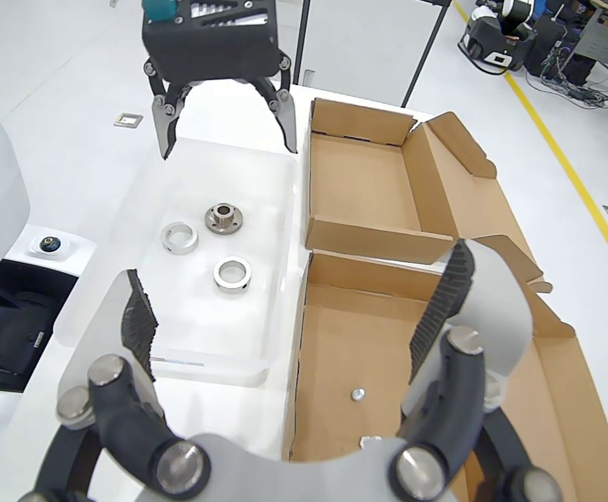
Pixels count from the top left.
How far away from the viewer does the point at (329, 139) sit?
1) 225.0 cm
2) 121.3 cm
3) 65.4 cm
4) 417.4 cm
3
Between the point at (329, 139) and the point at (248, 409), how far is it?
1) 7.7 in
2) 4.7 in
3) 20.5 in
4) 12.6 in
3
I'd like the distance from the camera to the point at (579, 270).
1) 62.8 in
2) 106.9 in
1
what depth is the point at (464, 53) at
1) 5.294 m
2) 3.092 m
2
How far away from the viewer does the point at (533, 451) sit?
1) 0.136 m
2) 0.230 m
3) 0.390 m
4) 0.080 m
3
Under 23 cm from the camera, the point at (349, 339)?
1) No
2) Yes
1
